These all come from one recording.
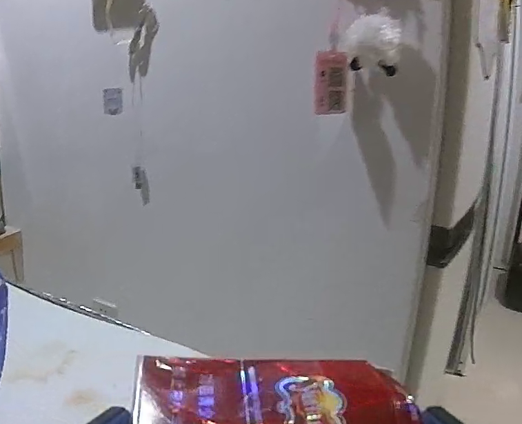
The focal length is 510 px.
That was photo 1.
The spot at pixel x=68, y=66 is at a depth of 1.088 m.
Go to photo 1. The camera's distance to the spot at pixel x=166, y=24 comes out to 0.932 m.
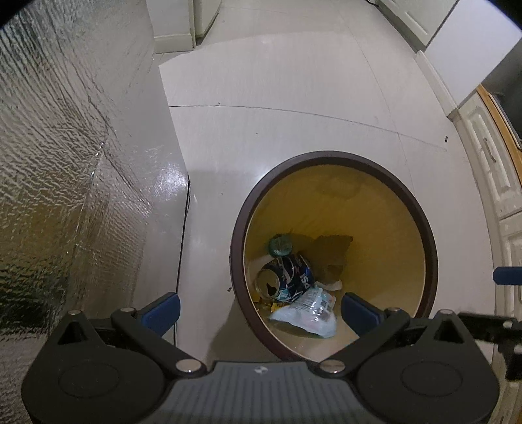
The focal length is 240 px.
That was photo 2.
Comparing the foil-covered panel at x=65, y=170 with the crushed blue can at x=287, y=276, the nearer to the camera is the foil-covered panel.
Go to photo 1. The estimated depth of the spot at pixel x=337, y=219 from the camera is 0.862 m.
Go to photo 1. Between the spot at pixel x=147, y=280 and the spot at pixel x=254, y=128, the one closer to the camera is the spot at pixel x=254, y=128.
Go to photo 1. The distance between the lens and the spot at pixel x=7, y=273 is 1.333 m.
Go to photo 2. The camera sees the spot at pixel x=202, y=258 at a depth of 0.467 m.
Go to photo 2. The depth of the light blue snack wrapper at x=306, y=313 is 0.372 m.
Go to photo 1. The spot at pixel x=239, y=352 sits 1.043 m from the camera.
